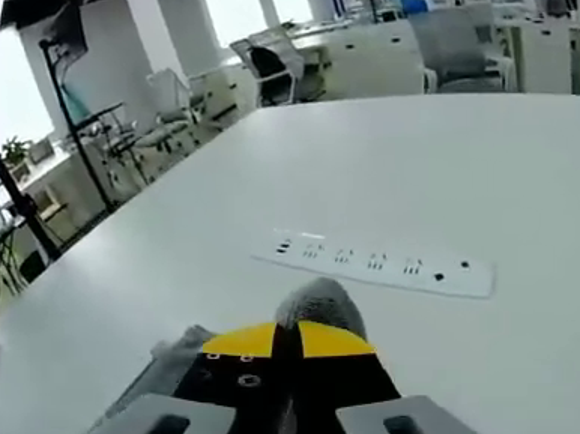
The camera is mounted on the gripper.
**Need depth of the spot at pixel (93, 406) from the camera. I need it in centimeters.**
26.0

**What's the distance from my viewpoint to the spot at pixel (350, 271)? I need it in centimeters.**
35.0

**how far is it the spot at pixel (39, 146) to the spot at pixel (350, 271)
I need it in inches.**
120.0

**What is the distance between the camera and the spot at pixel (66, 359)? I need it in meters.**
0.324

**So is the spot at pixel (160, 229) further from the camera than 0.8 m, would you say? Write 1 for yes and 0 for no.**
0

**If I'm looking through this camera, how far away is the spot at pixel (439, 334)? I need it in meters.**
0.251

